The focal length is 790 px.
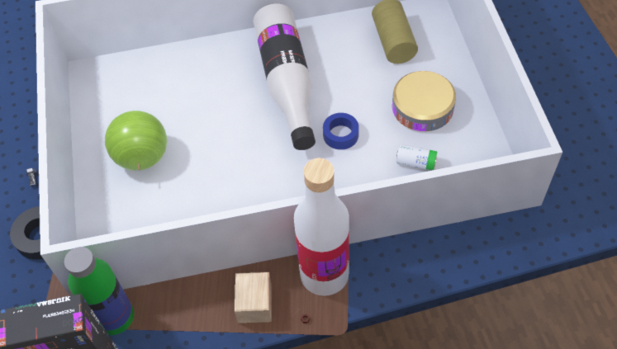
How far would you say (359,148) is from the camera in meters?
1.07

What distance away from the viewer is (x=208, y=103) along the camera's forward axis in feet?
3.69

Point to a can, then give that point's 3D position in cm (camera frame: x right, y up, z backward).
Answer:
[424, 101], at (15.5, 9.9, -106.7)

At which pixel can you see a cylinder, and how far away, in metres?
[394, 31], 1.123 metres

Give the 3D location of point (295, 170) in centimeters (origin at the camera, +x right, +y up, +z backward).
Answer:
(-1.8, 0.5, -105.7)

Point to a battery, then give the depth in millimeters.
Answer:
[416, 157], 1032 millimeters

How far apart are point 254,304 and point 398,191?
8.32 inches

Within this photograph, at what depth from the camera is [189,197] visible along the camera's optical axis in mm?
1040

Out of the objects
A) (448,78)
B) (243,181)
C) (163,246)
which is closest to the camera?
(163,246)

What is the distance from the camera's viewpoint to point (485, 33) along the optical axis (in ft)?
3.52

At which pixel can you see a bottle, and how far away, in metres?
(286, 70), 1.074 metres

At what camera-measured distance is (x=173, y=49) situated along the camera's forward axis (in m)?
1.18

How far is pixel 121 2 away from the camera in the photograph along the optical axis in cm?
110.6

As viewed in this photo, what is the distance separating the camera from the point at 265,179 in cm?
105.1

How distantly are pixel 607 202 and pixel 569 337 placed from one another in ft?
2.40

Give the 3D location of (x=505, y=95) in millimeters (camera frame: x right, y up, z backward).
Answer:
(257, 104, -1042)

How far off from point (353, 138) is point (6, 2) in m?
0.62

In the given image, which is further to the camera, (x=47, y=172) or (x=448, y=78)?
(x=448, y=78)

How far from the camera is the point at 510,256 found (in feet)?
3.21

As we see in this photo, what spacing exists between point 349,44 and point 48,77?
0.43 meters

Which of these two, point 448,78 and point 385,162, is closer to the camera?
point 385,162
